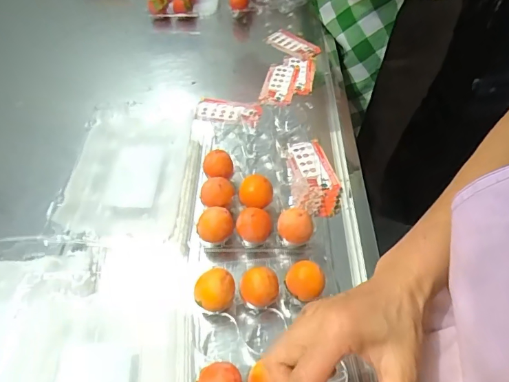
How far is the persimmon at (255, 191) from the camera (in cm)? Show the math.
Opposite edges: (256, 173), (256, 207)
Actual size ≈ 4.1 cm
Apparent size = 207 - 173 = 34 px
Focal length ≈ 400 px
Depth = focal length * actual size / apparent size = 400 * 4.1 / 34 = 48.2 cm
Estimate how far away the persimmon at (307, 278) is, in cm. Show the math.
Opposite edges: (305, 259), (305, 302)
Actual size ≈ 4.3 cm
Apparent size = 302 - 259 = 43 px
Depth = focal length * actual size / apparent size = 400 * 4.3 / 43 = 40.0 cm
